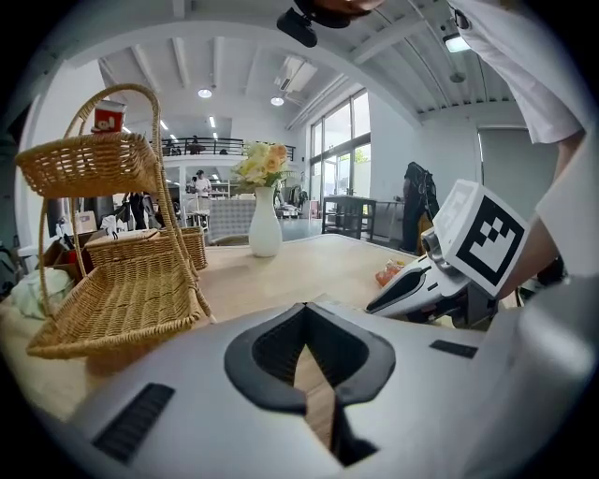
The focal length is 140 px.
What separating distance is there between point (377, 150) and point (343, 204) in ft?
6.112

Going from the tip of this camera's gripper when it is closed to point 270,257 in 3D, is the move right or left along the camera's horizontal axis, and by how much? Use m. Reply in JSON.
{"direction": "left", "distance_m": 0.100}

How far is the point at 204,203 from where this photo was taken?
2476 mm

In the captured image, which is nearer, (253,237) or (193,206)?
(253,237)

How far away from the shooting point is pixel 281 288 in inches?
10.06

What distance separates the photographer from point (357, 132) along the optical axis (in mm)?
3502

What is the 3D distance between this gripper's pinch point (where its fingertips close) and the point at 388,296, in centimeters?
12.9

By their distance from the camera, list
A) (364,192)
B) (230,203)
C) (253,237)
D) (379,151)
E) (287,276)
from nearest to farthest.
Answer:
(287,276) < (253,237) < (230,203) < (379,151) < (364,192)

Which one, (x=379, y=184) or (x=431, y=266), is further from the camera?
(x=379, y=184)

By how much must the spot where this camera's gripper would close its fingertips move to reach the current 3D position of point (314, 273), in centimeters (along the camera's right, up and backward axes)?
(2.2, -3.1, -20.9)

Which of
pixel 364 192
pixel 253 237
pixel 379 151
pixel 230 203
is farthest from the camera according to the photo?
pixel 364 192

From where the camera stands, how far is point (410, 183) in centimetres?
189.0

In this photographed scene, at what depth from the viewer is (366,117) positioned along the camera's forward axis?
3097 millimetres

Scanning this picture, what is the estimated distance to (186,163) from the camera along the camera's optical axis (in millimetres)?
3961

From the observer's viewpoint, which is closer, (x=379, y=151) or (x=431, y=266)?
(x=431, y=266)

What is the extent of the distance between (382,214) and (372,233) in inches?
22.06

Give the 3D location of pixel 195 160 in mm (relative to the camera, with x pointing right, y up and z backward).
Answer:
(-3910, 2814, -4102)

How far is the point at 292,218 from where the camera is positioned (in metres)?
5.408

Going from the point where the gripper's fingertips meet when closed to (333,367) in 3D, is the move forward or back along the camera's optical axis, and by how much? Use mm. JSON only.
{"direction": "back", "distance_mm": 41}

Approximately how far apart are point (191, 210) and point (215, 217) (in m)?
1.424

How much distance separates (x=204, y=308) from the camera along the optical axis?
6.10 inches

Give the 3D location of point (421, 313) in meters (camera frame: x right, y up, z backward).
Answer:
(0.124, -0.080, -0.110)

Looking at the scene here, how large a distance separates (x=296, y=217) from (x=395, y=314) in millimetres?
5432

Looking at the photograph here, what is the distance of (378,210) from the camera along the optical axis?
9.401ft

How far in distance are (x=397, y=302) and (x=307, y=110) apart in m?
6.235

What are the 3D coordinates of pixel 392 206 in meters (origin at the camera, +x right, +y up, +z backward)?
(1.850, 0.627, -2.572)

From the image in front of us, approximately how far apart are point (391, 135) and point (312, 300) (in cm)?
377.3
